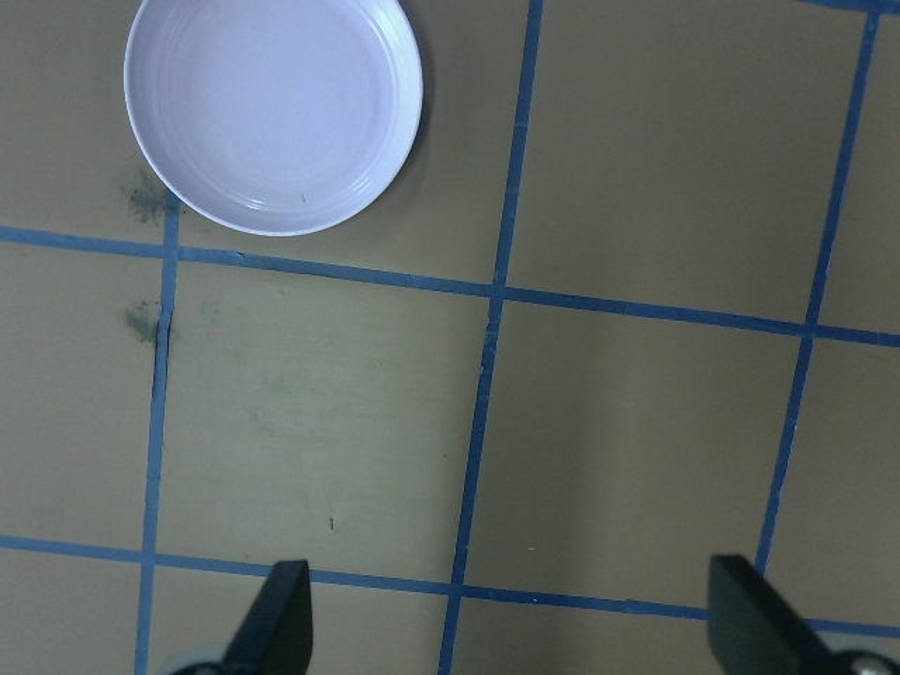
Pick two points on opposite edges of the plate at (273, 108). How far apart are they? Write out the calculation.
Physical size ≈ 19.3 cm
Edges: (130, 118), (418, 118)
Size in pixels = 418 − 130 = 288 px
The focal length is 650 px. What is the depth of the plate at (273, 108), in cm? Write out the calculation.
Distance from the camera = focal length × physical size ÷ size in pixels = 650 × 19.3 ÷ 288 = 43.6 cm
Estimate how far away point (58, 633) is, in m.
0.511
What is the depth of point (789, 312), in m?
0.493
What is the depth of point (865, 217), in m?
0.485
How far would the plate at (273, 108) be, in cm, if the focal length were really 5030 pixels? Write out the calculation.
Distance from the camera = focal length × physical size ÷ size in pixels = 5030 × 19.3 ÷ 288 = 337.1 cm
